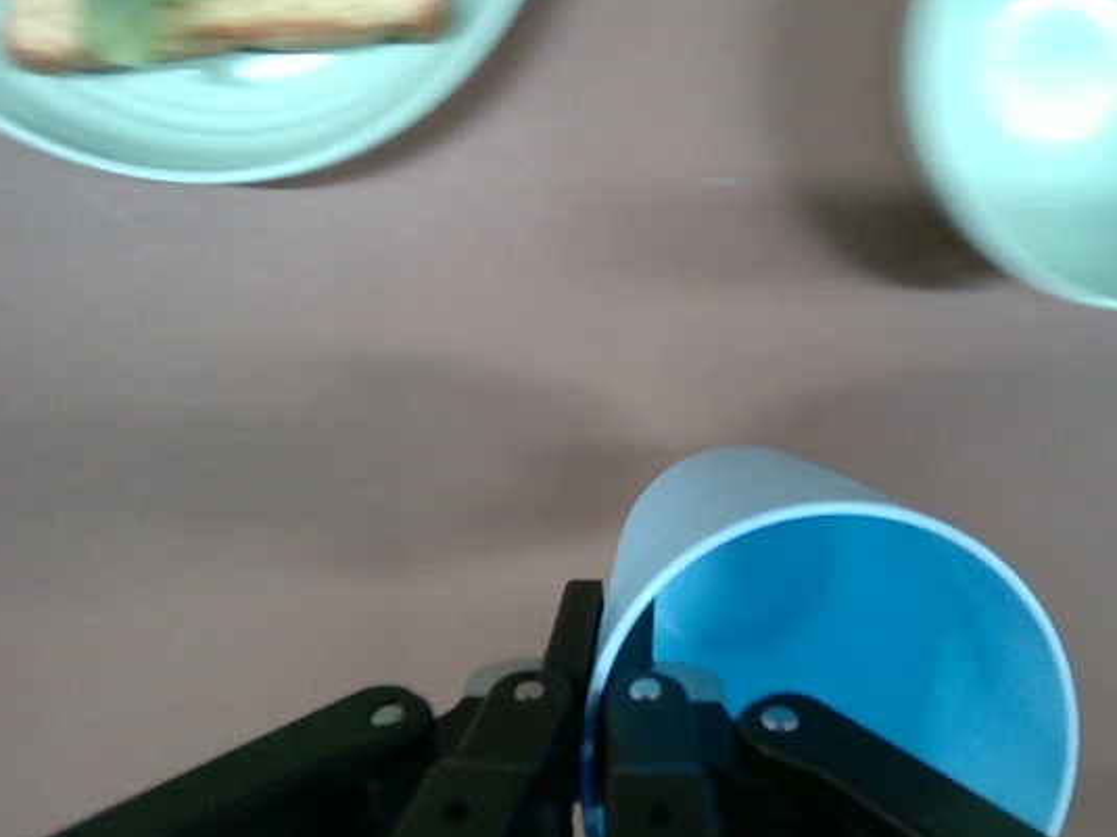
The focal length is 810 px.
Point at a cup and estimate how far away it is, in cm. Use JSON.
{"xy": [788, 579], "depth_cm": 20.1}
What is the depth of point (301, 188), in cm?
24.7
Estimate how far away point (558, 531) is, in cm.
27.7
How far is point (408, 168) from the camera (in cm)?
24.8
